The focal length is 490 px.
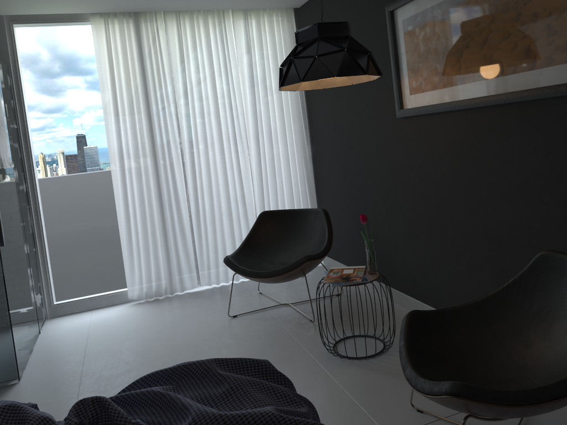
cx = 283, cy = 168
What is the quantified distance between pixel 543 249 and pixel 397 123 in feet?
4.23

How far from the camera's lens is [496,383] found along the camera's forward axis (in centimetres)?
185

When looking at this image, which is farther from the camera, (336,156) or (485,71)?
(336,156)

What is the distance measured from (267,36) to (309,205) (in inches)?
65.6

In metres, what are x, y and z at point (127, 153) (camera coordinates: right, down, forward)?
(-1.34, -0.14, 4.20)

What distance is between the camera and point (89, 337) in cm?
358

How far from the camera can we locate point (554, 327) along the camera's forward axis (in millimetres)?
1947

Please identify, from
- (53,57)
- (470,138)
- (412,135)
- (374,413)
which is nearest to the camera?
(374,413)

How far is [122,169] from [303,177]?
1.66 m

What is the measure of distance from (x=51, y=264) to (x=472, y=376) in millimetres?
3513

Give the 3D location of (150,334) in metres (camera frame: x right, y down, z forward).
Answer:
(-0.95, 1.18, 3.49)

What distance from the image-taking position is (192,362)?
1.48 meters

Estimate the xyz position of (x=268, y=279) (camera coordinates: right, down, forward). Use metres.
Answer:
(-0.10, 0.77, 3.40)

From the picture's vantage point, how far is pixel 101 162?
14.0 feet

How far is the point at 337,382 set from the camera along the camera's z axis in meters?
2.54

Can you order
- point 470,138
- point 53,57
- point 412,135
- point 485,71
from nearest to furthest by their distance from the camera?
point 485,71 < point 470,138 < point 412,135 < point 53,57

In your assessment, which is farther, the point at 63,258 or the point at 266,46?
the point at 266,46

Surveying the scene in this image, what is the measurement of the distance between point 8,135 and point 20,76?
0.68 metres

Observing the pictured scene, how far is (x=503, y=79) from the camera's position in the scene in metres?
2.33

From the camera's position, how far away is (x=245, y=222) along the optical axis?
4.55m

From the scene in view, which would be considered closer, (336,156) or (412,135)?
(412,135)

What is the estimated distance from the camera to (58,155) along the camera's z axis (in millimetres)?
4148

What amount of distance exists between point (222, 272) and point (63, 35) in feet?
8.17
